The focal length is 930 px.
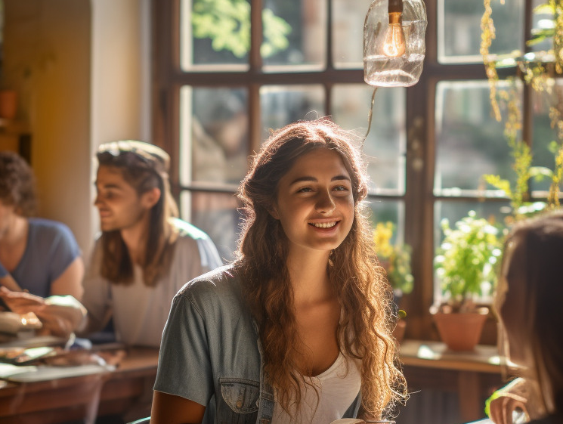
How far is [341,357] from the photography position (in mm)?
2056

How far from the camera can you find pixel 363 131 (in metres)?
4.00

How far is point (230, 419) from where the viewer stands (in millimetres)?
1957

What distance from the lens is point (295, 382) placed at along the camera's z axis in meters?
1.97

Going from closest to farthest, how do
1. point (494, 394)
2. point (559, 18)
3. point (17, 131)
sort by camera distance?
point (494, 394)
point (559, 18)
point (17, 131)

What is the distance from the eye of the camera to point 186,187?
173 inches

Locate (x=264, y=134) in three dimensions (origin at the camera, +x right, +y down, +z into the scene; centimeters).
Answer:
(-7, -35, 424)

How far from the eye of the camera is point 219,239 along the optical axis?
4.31 metres

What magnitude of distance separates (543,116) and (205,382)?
90.6 inches

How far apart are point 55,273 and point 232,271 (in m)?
1.94

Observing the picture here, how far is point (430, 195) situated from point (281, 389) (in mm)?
2095

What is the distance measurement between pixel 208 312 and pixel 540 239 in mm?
903

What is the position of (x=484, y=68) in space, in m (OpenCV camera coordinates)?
(0.83, -0.59, 3.78)

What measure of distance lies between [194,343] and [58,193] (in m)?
2.62

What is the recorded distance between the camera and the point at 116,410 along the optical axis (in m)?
3.22

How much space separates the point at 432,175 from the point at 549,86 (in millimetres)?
856

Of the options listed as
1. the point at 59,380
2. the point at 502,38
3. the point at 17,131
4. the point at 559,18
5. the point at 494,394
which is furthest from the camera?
the point at 17,131

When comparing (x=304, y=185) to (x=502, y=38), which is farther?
(x=502, y=38)

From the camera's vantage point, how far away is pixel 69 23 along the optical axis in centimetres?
431

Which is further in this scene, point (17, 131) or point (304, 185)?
point (17, 131)

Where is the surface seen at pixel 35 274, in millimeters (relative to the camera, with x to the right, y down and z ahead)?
(-1006, 258, 3830)

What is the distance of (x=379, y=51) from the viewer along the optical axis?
84.8 inches
